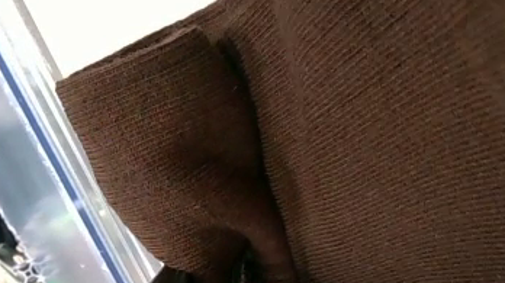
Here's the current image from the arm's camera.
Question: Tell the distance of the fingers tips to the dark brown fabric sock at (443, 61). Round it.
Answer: approx 9 centimeters

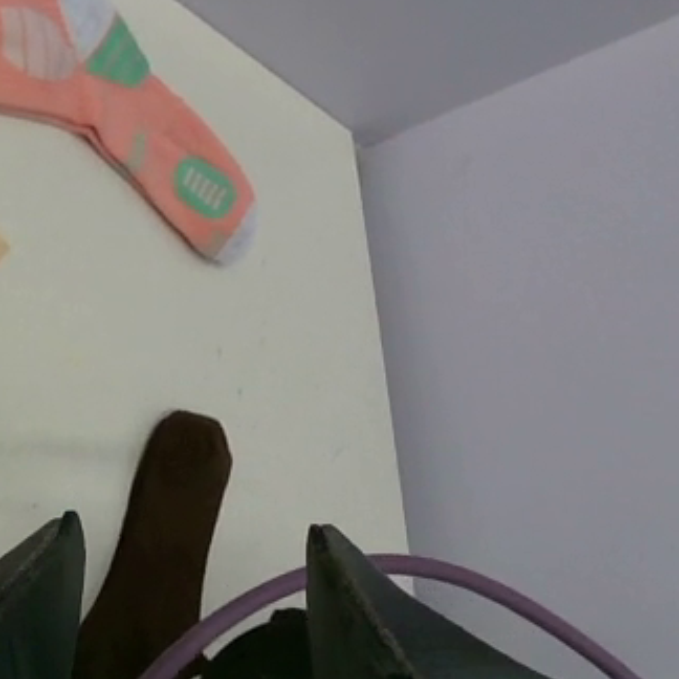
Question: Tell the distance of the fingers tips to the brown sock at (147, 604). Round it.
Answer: approx 37 centimeters

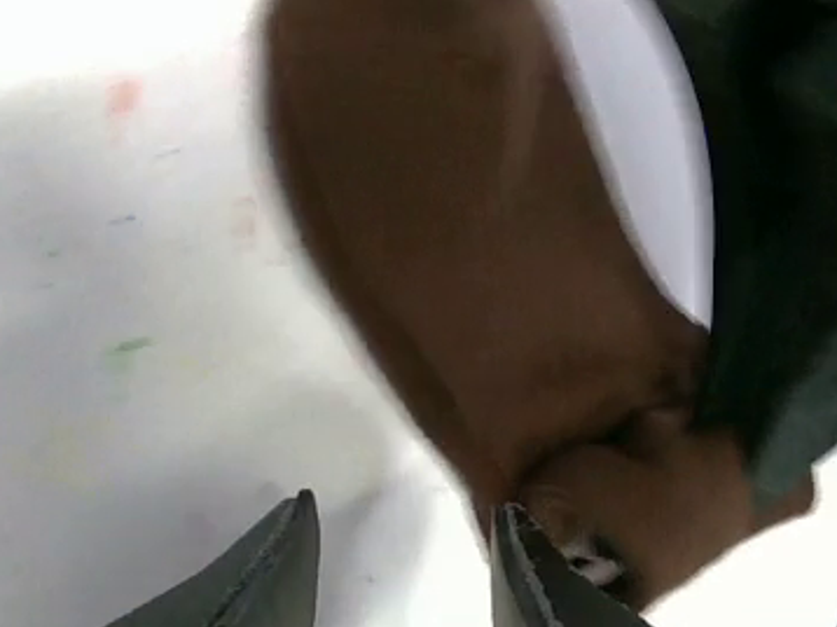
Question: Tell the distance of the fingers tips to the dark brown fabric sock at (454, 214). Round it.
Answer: approx 7 centimeters

